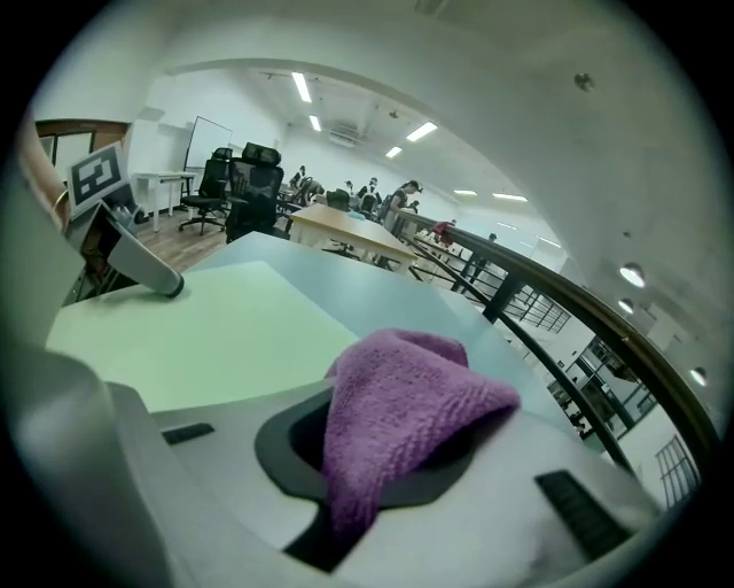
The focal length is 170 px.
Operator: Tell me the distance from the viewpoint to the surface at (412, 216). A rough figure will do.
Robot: The camera sees the surface at (412, 216) at a depth of 62 inches.
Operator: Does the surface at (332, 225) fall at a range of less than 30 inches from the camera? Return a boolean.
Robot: False
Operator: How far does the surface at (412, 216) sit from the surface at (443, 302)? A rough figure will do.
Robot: In the real scene, the surface at (443, 302) and the surface at (412, 216) are separated by 52 inches, point to point.
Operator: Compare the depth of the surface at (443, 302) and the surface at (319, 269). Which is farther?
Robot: Of the surface at (443, 302) and the surface at (319, 269), the one sitting further away is the surface at (443, 302).
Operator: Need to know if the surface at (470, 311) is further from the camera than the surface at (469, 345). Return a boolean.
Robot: True
